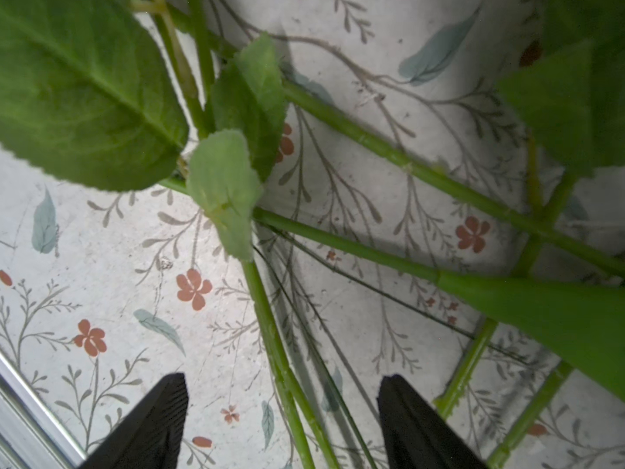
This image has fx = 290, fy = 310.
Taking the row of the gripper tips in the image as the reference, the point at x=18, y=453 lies below it.
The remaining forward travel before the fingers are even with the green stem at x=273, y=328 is 37 mm.
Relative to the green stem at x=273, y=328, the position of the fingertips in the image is lower.
